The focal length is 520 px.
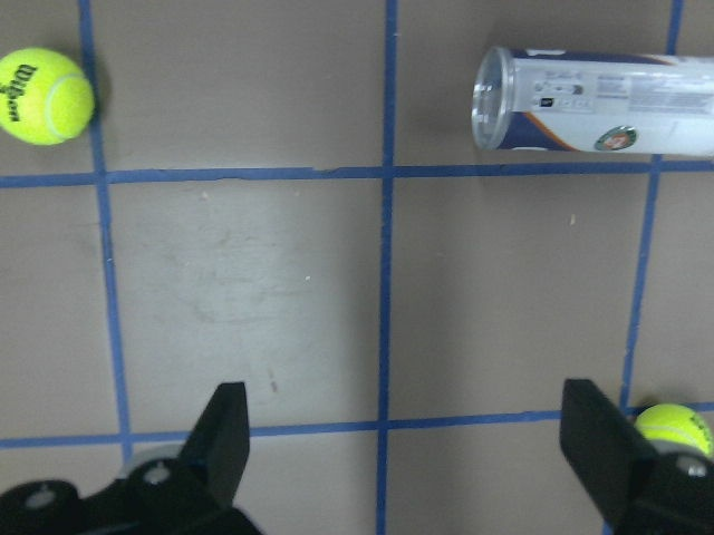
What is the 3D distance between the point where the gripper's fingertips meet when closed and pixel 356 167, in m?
0.313

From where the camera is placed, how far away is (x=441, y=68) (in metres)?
0.434

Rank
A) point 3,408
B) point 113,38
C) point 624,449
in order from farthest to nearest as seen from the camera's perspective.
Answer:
point 3,408 → point 113,38 → point 624,449

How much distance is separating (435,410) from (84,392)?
325mm

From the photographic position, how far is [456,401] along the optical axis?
504 mm

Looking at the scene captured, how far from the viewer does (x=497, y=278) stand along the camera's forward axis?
1.570ft

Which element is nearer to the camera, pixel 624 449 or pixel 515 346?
pixel 624 449

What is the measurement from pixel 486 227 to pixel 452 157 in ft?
0.231

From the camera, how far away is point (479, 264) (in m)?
0.474

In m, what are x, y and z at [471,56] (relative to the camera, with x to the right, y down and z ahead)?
(0.087, -0.175, 0.434)

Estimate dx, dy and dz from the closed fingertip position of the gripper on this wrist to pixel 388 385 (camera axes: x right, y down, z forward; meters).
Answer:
(0.010, 0.074, 0.335)

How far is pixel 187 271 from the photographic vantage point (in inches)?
17.92

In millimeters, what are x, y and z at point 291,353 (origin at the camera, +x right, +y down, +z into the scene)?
(-68, 81, 480)

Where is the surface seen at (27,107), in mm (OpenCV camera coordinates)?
(-234, -110, 359)

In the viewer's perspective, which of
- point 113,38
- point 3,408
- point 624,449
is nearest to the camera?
point 624,449

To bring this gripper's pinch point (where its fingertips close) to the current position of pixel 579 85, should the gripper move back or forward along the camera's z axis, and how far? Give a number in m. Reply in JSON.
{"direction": "forward", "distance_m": 0.213}

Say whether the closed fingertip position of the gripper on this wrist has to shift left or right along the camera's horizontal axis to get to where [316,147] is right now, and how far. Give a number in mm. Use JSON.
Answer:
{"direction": "left", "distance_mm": 53}

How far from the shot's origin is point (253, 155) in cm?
43.7

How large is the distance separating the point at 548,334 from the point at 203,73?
1.257 ft

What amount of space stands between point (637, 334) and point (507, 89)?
0.933 ft

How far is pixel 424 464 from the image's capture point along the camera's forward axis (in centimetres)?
51.6

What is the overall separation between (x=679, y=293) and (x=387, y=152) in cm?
31.1

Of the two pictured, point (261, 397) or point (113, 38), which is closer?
point (113, 38)

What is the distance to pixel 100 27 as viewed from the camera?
1.336ft

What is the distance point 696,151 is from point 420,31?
23.7 cm

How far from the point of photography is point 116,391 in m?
0.475
